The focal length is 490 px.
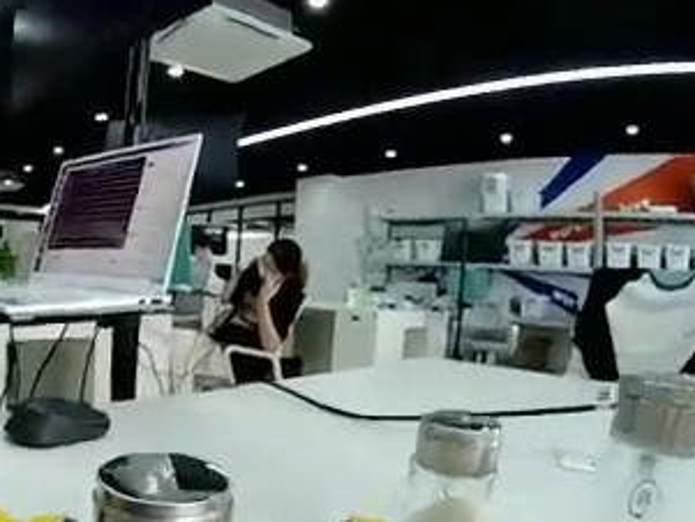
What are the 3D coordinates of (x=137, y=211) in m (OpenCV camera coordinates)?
(-0.307, -0.078, 0.672)

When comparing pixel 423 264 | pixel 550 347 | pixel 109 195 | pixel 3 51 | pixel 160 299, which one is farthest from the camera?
pixel 423 264

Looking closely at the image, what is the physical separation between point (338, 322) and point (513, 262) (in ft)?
7.825

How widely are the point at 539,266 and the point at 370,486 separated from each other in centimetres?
490.9

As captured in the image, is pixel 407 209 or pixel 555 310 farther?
pixel 407 209

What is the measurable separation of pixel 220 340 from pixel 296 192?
3.696 metres

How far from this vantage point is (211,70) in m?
3.385

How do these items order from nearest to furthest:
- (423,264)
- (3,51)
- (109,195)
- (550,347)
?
1. (109,195)
2. (3,51)
3. (550,347)
4. (423,264)

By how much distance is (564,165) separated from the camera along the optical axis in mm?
4996

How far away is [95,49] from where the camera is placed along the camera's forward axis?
634 millimetres

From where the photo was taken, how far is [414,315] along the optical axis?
387.0cm

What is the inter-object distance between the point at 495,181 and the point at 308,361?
2.886 metres

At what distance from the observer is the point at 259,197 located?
18.670ft

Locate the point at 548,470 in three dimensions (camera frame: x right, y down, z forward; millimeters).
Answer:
(200, 183, 400)

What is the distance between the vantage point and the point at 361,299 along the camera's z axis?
3978mm

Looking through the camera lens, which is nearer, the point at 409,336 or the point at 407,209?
the point at 409,336

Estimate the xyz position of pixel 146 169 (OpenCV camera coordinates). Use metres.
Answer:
(-0.300, -0.145, 0.693)

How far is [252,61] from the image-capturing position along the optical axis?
10.736 ft

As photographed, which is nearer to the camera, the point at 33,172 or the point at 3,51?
the point at 3,51

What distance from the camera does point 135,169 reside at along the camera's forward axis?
0.705m

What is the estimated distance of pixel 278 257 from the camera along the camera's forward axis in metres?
2.363

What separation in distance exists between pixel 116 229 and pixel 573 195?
16.794ft

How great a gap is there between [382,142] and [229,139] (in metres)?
4.044
